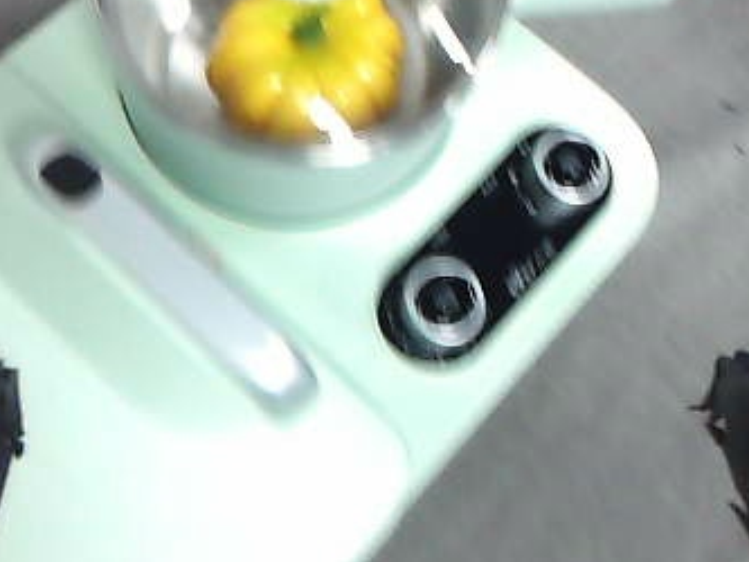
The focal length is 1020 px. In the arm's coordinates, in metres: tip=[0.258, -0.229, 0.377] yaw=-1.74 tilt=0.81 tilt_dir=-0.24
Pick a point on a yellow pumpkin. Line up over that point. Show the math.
Yellow pumpkin: pixel (291, 64)
Spot straight below the gripper: (325, 554)
Offset right in the picture ≈ -0.017 m
Offset up in the picture ≈ 0.176 m
Picture right, in the arm's axes = (cos(yaw), sin(yaw)) = (cos(-1.74), sin(-1.74)) = (-0.168, -0.986)
Picture up, in the arm's axes = (-sin(yaw), cos(yaw)) = (0.986, -0.168)
Move = offset right × picture right + offset up × picture up = -0.017 × (-0.168, -0.986) + 0.176 × (0.986, -0.168) = (0.176, -0.013) m
New position = tip + move = (0.258, -0.229) + (0.176, -0.013) = (0.434, -0.242) m
Distance to move = √(0.176² + (-0.013)²) = 0.176 m
Lined up before moving (within 0.02 m)? 0.176 ≥ 0.02, so no
